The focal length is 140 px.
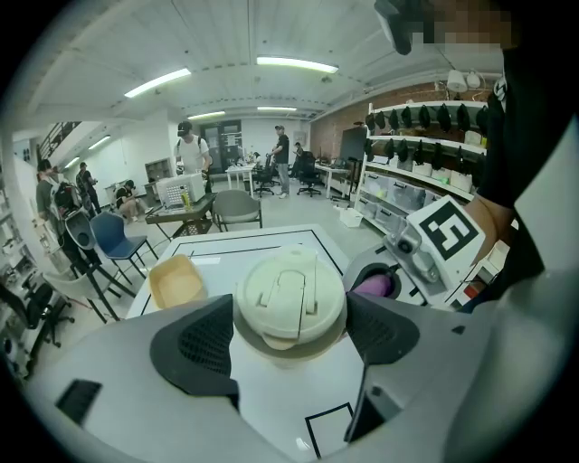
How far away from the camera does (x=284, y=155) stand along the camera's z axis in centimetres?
314.8

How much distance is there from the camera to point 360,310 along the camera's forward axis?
0.07 meters

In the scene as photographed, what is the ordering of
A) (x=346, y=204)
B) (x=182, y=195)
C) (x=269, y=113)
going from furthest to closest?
(x=269, y=113) → (x=346, y=204) → (x=182, y=195)

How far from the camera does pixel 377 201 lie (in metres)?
1.95

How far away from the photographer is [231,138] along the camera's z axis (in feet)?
16.63

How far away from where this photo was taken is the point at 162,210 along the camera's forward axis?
3.767 ft

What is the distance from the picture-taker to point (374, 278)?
155 mm

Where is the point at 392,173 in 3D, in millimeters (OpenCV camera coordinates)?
(1701, -950, 1839)

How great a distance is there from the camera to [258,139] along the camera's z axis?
5223mm

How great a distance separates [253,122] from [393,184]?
19.550ft

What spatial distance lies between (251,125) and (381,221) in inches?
240.46

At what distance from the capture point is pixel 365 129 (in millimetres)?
2120

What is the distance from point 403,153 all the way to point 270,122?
18.476 ft

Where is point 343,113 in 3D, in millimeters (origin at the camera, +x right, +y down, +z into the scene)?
(1643, -3539, 3206)

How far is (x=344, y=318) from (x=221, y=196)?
1357mm

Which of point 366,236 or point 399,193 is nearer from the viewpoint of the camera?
point 399,193

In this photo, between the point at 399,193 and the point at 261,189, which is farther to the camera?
the point at 261,189
